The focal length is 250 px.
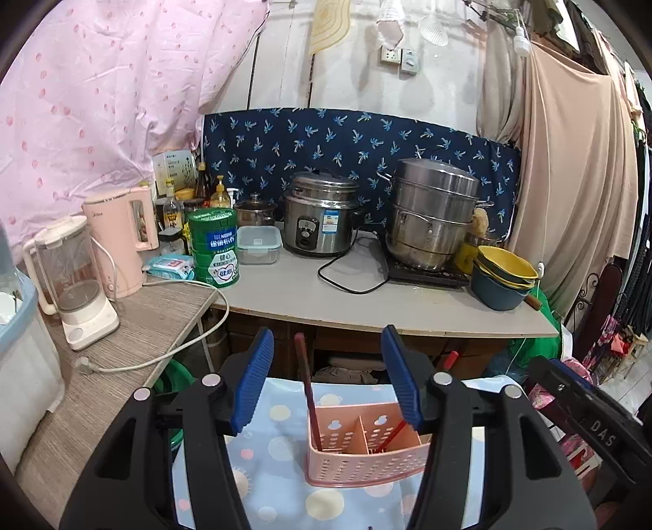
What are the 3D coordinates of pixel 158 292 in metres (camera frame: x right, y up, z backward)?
(-0.403, -0.067, -0.502)

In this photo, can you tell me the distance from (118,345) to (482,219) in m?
1.09

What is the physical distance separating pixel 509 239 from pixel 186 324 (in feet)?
3.95

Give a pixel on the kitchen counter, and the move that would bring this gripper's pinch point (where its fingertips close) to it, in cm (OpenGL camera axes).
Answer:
(367,302), offset (10.6, -6.1, -50.4)

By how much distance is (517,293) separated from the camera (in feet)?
1.94

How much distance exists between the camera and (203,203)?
0.82 meters

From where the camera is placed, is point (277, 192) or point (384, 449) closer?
point (384, 449)

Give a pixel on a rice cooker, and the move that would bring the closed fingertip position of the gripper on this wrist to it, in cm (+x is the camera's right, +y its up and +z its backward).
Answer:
[320,220], offset (-1.8, 17.0, -63.2)

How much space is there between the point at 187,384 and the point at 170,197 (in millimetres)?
595

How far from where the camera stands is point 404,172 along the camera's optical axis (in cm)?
67.9

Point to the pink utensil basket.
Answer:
[367,461]

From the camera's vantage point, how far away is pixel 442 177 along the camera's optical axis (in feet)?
1.99

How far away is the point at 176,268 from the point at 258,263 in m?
0.25

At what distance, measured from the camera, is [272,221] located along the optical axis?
973 millimetres

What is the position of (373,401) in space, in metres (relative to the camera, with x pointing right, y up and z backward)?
(0.086, -0.247, -0.399)

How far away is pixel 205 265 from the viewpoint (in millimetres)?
567

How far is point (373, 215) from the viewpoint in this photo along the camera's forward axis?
42.29 inches

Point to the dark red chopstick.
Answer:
(307, 387)

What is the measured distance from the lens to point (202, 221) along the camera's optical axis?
523 millimetres

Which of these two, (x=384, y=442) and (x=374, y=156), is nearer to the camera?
(x=384, y=442)

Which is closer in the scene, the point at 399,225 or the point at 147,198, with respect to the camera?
the point at 147,198
